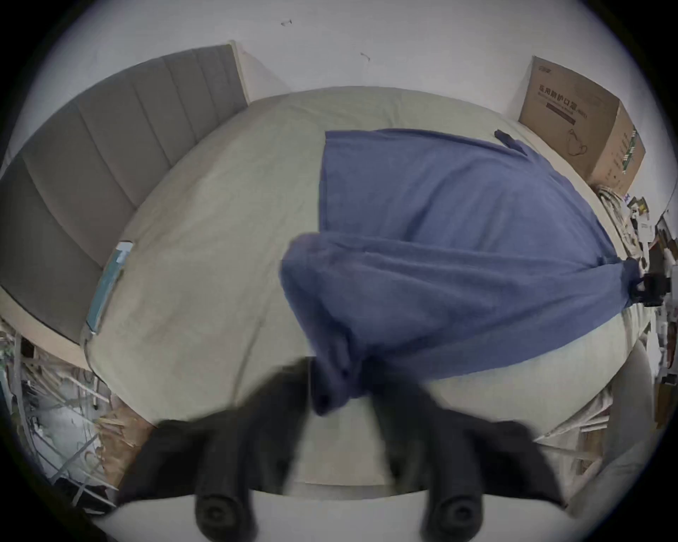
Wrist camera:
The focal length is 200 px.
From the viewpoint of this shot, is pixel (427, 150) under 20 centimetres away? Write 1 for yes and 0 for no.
0
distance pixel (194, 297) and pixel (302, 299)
111 millimetres.
